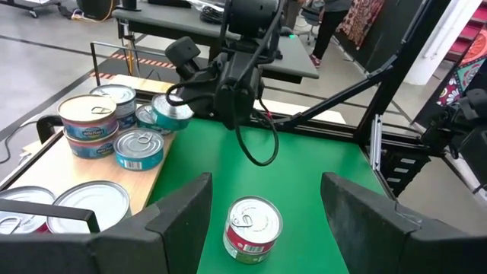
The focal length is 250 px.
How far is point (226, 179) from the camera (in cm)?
51.8
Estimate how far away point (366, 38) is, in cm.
375.5
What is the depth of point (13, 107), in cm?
184.5
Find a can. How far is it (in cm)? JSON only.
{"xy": [17, 223], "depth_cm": 29.3}
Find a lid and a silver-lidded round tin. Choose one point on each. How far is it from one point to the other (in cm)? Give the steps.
Lid: at (139, 143), depth: about 44.4 cm
Silver-lidded round tin: at (171, 117), depth: about 48.6 cm
Offset in the image plane: about 6.8 cm
Depth offset = 48.6 - 44.4 = 4.2 cm
Distance = sqrt(offset in the image plane^2 + depth offset^2) = sqrt(6.8^2 + 4.2^2) = 8.0 cm
